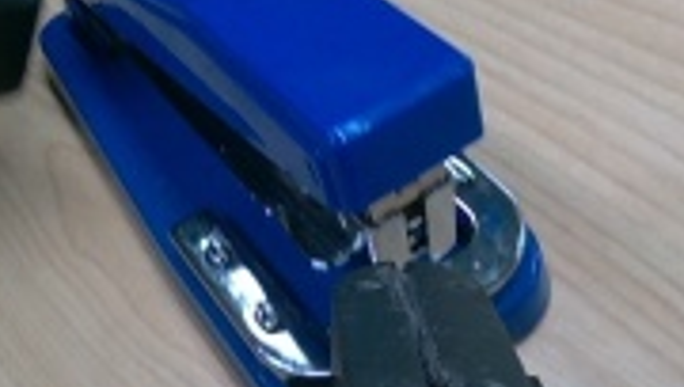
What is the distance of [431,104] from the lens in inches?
4.49

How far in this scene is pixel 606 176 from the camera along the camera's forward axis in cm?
16.8

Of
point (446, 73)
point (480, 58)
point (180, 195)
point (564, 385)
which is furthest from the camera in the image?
point (480, 58)

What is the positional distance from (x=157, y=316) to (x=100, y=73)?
0.062 m

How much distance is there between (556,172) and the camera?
6.71 inches

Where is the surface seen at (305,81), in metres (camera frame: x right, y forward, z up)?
(-0.005, 0.119, 0.015)

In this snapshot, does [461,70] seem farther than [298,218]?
No

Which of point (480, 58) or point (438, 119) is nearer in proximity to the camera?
point (438, 119)

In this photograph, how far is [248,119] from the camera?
0.425ft

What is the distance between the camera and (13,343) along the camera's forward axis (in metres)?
0.158

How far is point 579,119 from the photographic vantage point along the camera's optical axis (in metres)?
0.179

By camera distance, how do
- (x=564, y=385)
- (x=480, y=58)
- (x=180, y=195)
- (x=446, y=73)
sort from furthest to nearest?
1. (x=480, y=58)
2. (x=180, y=195)
3. (x=564, y=385)
4. (x=446, y=73)

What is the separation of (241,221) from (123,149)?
0.038 metres

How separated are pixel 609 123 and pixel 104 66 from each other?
112mm

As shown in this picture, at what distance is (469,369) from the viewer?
0.078m

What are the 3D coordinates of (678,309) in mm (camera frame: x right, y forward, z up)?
(60, 146, -21)

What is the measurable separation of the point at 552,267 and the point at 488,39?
6.7 centimetres

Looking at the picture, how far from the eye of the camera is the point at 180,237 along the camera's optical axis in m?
0.154

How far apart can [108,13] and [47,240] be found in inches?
1.96

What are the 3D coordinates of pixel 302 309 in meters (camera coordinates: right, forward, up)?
(-0.007, 0.134, -0.019)

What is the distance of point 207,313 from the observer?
14.7cm

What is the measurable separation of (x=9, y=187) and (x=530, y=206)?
0.374 feet

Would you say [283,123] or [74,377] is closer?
[283,123]
